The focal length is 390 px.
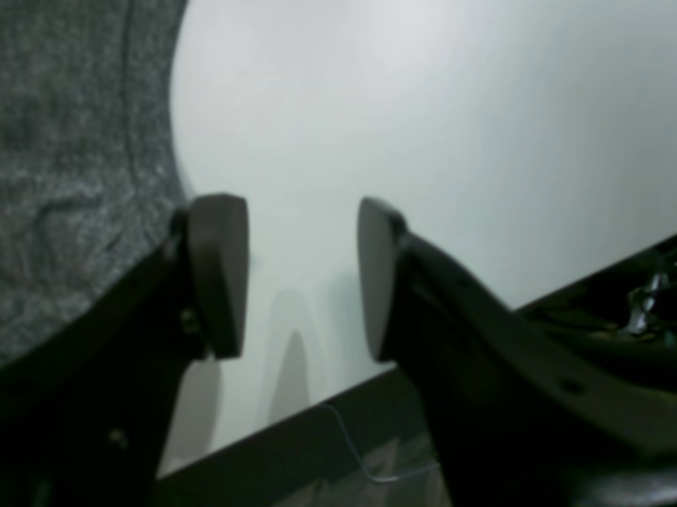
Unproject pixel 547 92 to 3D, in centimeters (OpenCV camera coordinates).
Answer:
(12.2, -9.5, 24.0)

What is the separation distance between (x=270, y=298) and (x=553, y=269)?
6.48 inches

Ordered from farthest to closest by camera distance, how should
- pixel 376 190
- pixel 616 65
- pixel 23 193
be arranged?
pixel 616 65, pixel 376 190, pixel 23 193

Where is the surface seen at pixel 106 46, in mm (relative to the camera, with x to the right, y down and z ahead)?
(-96, -86, 151)

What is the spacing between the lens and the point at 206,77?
0.166 m

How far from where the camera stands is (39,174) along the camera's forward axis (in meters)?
0.142

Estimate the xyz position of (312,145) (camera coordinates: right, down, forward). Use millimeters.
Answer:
(-13, -51, 182)

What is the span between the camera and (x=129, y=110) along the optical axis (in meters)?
0.153

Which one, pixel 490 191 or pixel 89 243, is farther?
pixel 490 191

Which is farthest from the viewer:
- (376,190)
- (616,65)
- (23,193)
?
(616,65)

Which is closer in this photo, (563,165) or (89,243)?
(89,243)

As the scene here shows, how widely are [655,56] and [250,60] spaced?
0.941 ft

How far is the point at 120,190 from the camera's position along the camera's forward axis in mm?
152

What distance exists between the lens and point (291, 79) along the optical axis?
7.09 inches

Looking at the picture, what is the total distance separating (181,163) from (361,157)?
0.084 m

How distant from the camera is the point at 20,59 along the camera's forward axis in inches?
5.53

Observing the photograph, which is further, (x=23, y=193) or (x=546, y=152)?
(x=546, y=152)

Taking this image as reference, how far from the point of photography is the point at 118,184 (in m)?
0.151

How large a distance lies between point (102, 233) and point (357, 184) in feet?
0.377

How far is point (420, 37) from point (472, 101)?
0.143 feet

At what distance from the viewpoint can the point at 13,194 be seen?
0.449 feet

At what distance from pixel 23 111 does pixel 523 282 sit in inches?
9.87

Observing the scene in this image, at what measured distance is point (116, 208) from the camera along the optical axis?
0.151 meters
